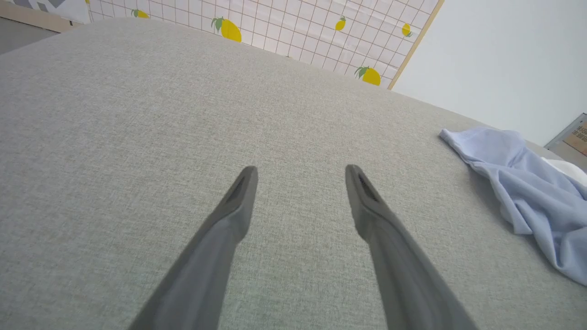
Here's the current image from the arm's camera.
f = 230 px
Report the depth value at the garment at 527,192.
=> 23.5 centimetres
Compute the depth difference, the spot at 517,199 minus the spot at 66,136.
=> 7.2 centimetres
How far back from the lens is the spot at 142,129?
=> 18.9 centimetres
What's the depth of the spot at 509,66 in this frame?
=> 99.8 centimetres
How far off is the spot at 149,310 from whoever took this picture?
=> 5.0 centimetres
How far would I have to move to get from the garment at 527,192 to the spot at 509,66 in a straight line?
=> 117.0 centimetres
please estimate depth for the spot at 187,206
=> 15.6 centimetres
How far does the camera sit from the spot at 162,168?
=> 17.0 centimetres
